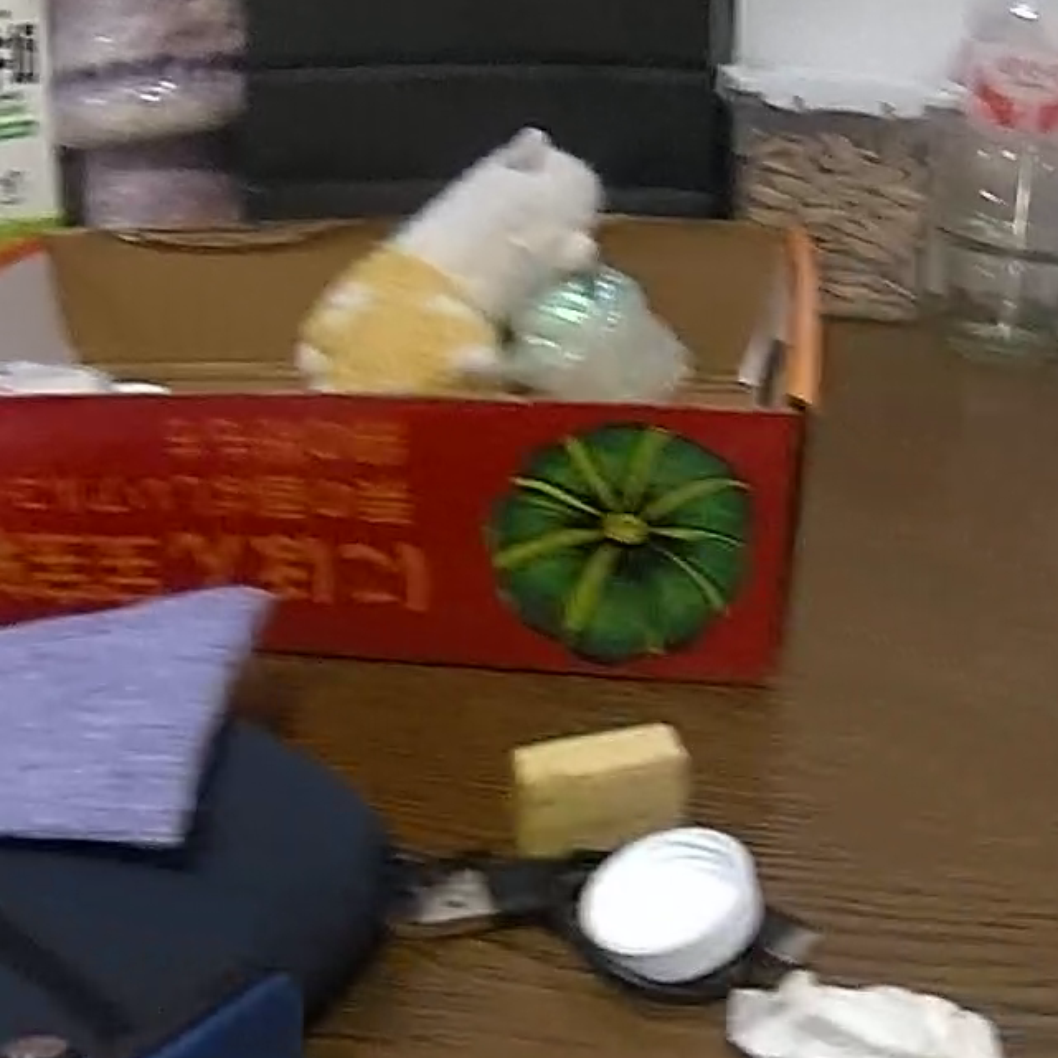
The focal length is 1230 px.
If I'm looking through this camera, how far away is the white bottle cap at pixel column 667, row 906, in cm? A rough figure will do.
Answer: 21 centimetres
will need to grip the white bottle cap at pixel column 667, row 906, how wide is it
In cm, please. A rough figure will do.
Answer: 3 centimetres
